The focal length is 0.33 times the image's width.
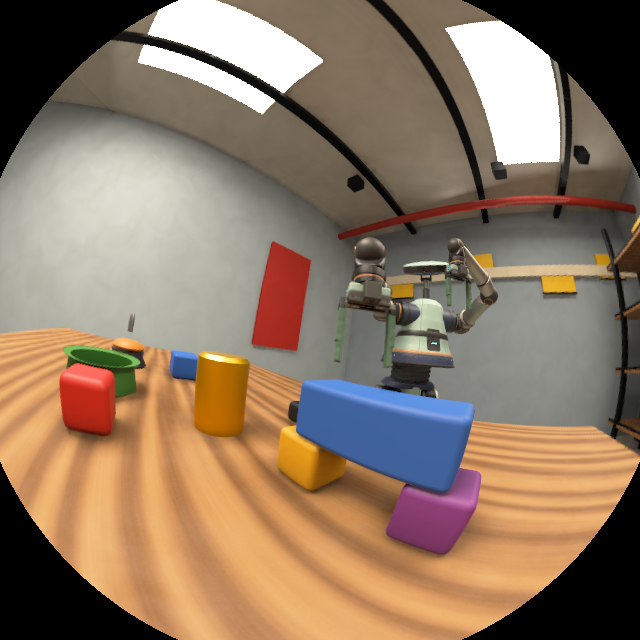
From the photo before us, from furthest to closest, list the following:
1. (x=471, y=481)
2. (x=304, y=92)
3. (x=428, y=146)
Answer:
(x=428, y=146) → (x=304, y=92) → (x=471, y=481)

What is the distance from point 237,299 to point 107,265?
5.041 ft

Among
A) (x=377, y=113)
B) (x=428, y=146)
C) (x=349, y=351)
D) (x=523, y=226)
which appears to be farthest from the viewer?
(x=349, y=351)

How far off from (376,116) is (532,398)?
12.080 feet

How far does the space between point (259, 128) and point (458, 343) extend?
12.161ft

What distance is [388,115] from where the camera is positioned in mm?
1322

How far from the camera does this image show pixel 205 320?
2019 millimetres

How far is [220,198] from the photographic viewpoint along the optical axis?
204.6cm

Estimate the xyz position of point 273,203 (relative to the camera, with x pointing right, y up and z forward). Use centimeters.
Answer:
(-65.1, 163.2, 259.8)

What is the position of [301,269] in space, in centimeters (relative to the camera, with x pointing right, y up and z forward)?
(-26.3, 71.8, 293.3)

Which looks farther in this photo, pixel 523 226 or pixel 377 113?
pixel 523 226

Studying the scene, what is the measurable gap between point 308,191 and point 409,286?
215.7 cm

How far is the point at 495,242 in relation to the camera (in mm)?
2193

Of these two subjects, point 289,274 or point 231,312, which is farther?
point 289,274

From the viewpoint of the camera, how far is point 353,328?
3772 mm

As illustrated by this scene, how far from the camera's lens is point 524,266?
71.07 inches

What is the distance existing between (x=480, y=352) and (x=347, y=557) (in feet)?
9.879

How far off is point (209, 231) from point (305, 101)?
5.784 ft

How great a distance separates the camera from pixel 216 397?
21.2cm

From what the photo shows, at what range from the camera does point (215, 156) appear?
189.8 cm

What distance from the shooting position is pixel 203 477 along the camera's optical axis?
0.404 feet

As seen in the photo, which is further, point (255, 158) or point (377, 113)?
point (255, 158)

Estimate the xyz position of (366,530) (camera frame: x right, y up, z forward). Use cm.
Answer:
(3.2, -14.6, 9.1)
